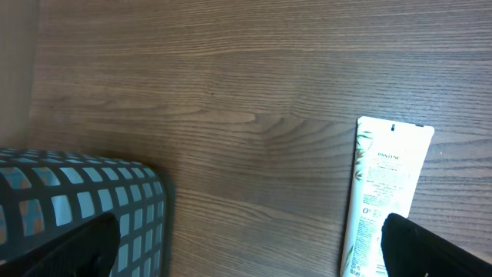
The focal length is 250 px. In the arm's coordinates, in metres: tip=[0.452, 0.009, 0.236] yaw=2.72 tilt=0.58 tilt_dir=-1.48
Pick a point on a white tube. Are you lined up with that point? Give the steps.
White tube: pixel (393, 141)
Where the gripper would land: (302, 173)
Error right in the image ≈ 0.102 m
Error up in the image ≈ 0.040 m
Image right, in the arm's axes = (cos(yaw), sin(yaw)) = (cos(2.72), sin(2.72)) = (-0.912, 0.409)
Image up, in the arm's axes = (-sin(yaw), cos(yaw)) = (-0.409, -0.912)
Move = error right × image right + error up × image up = 0.102 × (-0.912, 0.409) + 0.040 × (-0.409, -0.912) = (-0.109, 0.005) m
New position = tip + move = (0.452, 0.009) + (-0.109, 0.005) = (0.343, 0.014) m
Length of the move = √((-0.109)² + 0.005²) = 0.109 m
Lined up (within 0.02 m)? 0.109 ≥ 0.02, so no
